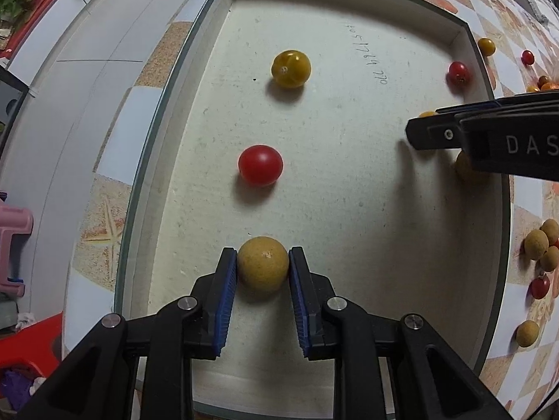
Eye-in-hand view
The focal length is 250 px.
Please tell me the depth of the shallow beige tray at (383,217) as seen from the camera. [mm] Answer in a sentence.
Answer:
The distance between the lens and the shallow beige tray at (383,217) is 132 mm.
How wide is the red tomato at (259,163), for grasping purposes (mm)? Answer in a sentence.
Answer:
The span of the red tomato at (259,163) from edge to edge is 22 mm.
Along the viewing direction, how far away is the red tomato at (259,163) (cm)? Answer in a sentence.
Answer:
Along the camera's viewing axis, the red tomato at (259,163) is 11.9 cm out.
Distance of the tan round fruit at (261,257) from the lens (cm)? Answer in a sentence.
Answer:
From the viewpoint of this photo, the tan round fruit at (261,257) is 10.4 cm away.
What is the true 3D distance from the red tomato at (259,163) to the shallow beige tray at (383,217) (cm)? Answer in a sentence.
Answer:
The direct distance between the red tomato at (259,163) and the shallow beige tray at (383,217) works out to 7.6 cm.
